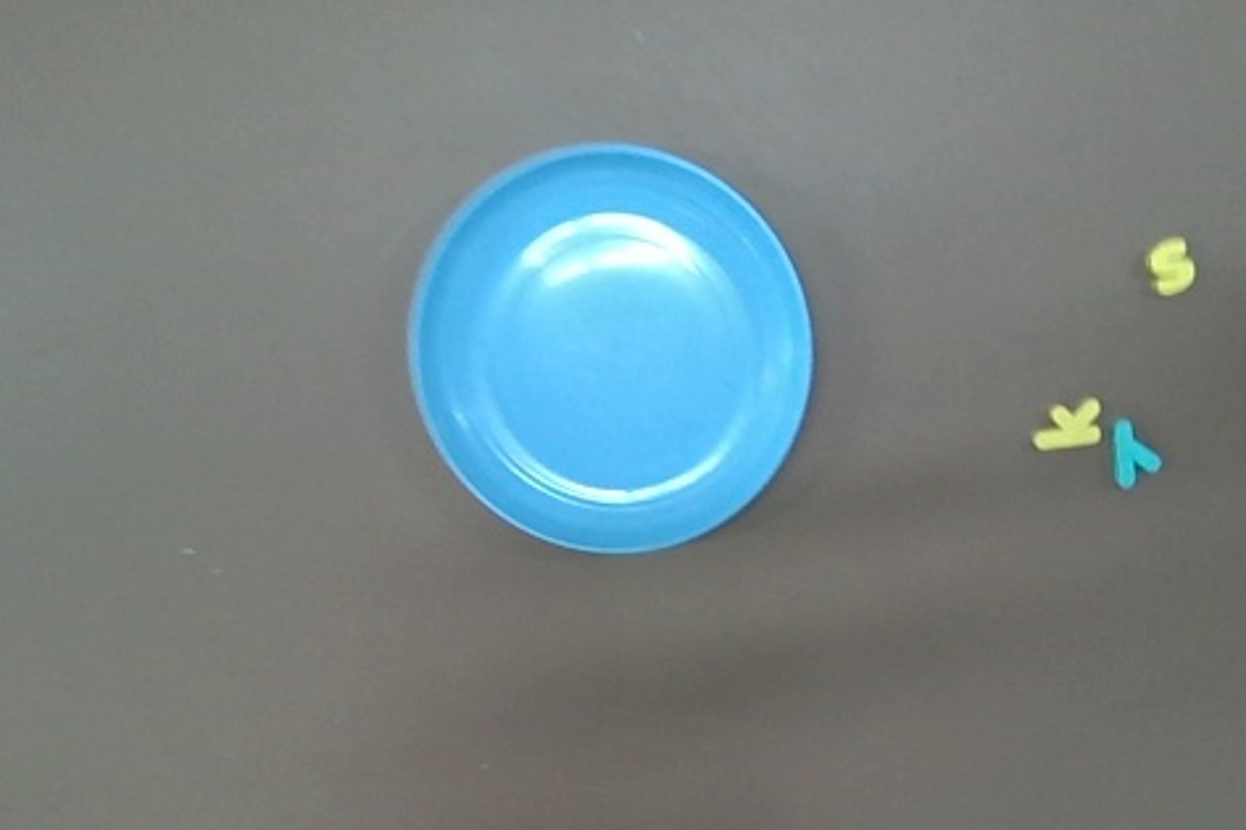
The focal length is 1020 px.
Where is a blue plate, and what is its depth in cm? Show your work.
Location: (609, 333)
Endpoints: (611, 146), (611, 552)
Apparent size = 552 - 146 = 406 px
Physical size: about 19.8 cm
Depth = focal length * physical size / apparent size = 1020 * 19.8 / 406 = 49.7 cm
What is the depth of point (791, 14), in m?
0.482
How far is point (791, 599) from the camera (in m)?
0.558
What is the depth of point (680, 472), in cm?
53.3
